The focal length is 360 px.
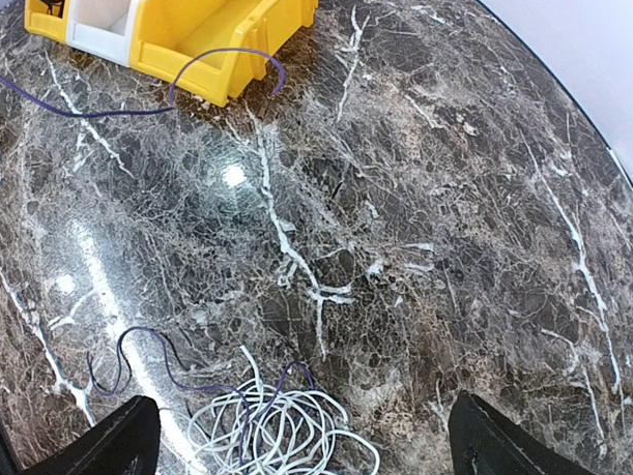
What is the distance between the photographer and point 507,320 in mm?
258

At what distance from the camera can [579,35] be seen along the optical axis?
293mm

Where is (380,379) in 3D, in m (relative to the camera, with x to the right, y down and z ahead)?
(0.048, 0.104, 0.245)

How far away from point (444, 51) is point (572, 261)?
25.0cm

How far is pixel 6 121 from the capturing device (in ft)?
0.977

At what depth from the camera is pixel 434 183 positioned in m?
0.288

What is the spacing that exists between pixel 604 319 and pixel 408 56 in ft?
1.076

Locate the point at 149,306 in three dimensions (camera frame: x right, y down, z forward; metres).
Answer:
(-0.130, 0.054, 0.252)

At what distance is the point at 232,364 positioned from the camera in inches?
9.60

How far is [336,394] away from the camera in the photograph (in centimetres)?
24.1

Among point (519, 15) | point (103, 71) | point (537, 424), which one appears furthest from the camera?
point (519, 15)

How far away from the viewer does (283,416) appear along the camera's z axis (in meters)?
0.235

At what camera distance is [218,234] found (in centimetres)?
27.0

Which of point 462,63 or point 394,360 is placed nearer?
point 394,360

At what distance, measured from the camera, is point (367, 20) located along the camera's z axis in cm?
34.0

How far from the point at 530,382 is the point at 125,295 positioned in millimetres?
342

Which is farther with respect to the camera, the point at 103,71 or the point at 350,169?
the point at 103,71

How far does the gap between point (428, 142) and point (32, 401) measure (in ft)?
1.402

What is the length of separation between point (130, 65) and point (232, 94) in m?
0.112

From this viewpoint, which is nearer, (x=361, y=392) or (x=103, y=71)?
(x=361, y=392)

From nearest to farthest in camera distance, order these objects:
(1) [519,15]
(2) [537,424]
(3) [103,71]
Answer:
(2) [537,424]
(3) [103,71]
(1) [519,15]

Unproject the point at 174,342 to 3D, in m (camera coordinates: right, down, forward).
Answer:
(-0.107, 0.079, 0.246)

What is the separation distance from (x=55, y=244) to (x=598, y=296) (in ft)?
1.677
